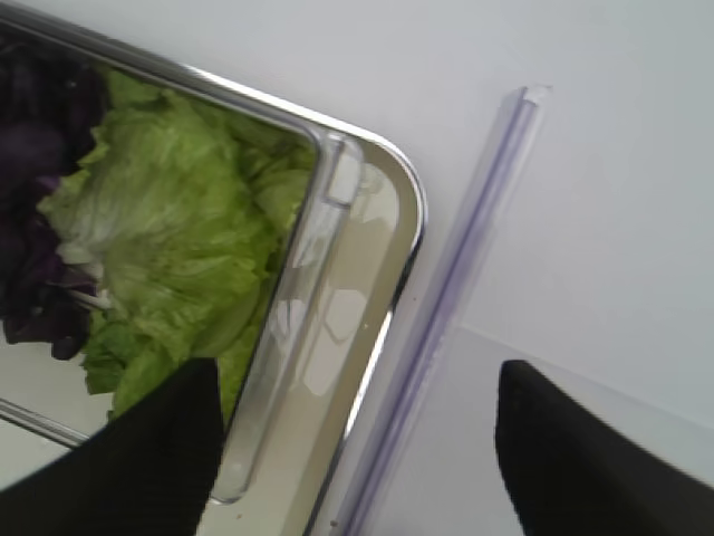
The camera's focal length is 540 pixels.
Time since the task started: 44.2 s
Question: In the actual world, the point at (70,322) is how far from the lettuce seen at (169,222) (cm)? Round it. Number only.
Answer: 7

Question: What's the as-the-crow-flies distance from the point at (402,388) to the point at (257,37) (cm)? Round it. Number only.
Answer: 15

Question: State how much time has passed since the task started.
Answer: 44.2 seconds have passed since the task started.

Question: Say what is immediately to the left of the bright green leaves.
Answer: Dark purple leaves

Question: How far does the point at (483,469) sit from the point at (231,442) (cm)? Round it. Number only.
Answer: 11

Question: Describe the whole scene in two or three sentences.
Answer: Leafy greens, some bright green and some dark purple, sit in a metal-rimmed container at the left. A long, thin, translucent purplish strip runs diagonally across a pale surface to the right of it. Two dark, blurry gripper fingers reach in from the bottom of the view.

Question: Tell me how far into the scene the lettuce seen at (169,222) sits, measured from the camera. In cm, please. Round it. Number only.
Answer: 20

